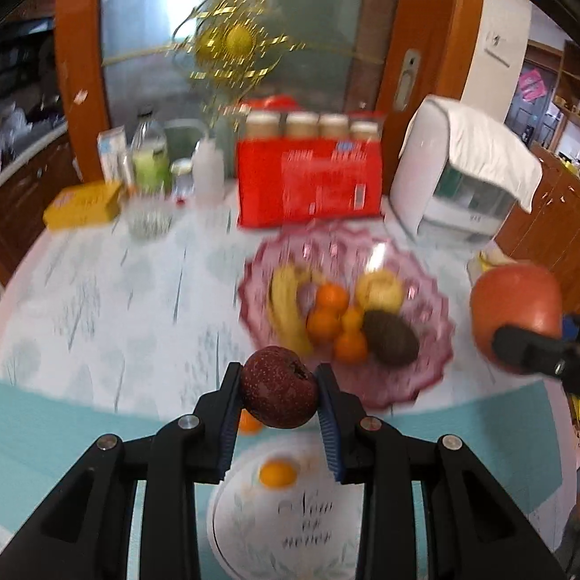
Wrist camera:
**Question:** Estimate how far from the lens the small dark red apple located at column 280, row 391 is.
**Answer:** 3.9 inches.

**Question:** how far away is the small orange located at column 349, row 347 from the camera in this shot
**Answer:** 12.3 inches.

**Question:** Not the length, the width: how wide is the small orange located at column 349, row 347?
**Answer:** 1.6 inches.

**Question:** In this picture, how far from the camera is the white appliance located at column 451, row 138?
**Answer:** 11.9 inches.

